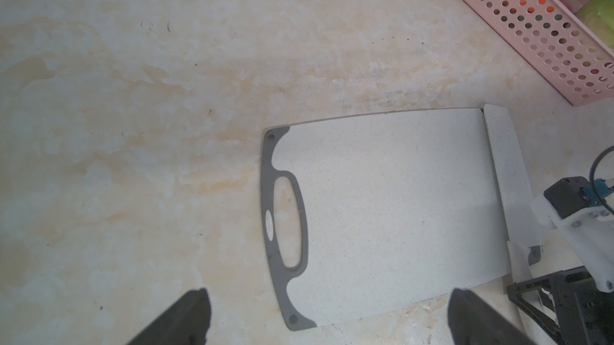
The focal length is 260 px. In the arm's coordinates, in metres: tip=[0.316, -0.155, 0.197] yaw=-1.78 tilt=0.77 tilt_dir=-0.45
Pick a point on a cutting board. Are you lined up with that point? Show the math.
Cutting board: at (393, 179)
Where the gripper would land if lowered straight down: (278, 247)
Offset right in the image: about 0.132 m
Offset up in the image: about 0.068 m
Image right, in the arm's axes = (cos(yaw), sin(yaw)) = (cos(-1.78), sin(-1.78)) = (-0.208, -0.978)
Image up, in the arm's axes = (-sin(yaw), cos(yaw)) = (0.978, -0.208)
Move = offset right * image right + offset up * image up = 0.132 * (-0.208, -0.978) + 0.068 * (0.978, -0.208) = (0.039, -0.143) m
Goal = tip + move = (0.316, -0.155) + (0.039, -0.143) = (0.355, -0.298) m
Length of the move = sqrt(0.039^2 + (-0.143)^2) = 0.148 m
Lined up (within 0.02 m)? 0.148 >= 0.02, so no
